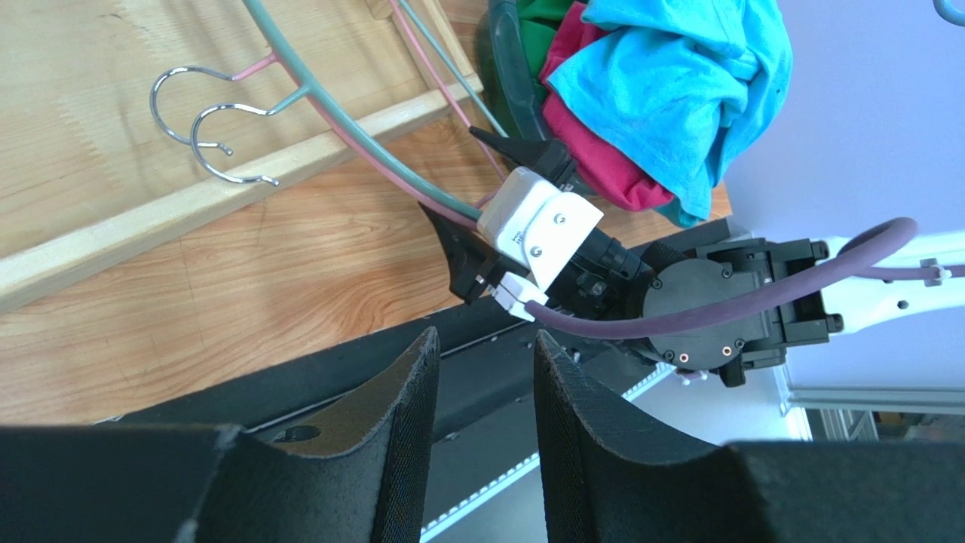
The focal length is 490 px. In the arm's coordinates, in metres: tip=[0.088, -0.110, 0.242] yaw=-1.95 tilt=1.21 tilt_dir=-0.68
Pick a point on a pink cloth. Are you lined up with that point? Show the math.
Pink cloth: at (611, 172)
Spot straight below the gripper: (272, 364)
Offset right in the picture ≈ 0.239 m
Offset up in the picture ≈ 0.173 m
Picture right, in the arm's axes = (cos(yaw), sin(yaw)) = (cos(-1.95), sin(-1.95)) = (-0.370, -0.929)
Picture up, in the arm's axes = (-sin(yaw), cos(yaw)) = (0.929, -0.370)
Move = offset right * picture right + offset up * picture up = 0.239 * (-0.370, -0.929) + 0.173 * (0.929, -0.370) = (0.072, -0.286) m
New position = tip + move = (0.088, -0.110) + (0.072, -0.286) = (0.160, -0.396) m
Distance to move = sqrt(0.072^2 + (-0.286)^2) = 0.295 m
Lined up (within 0.02 m)? 0.295 >= 0.02, so no
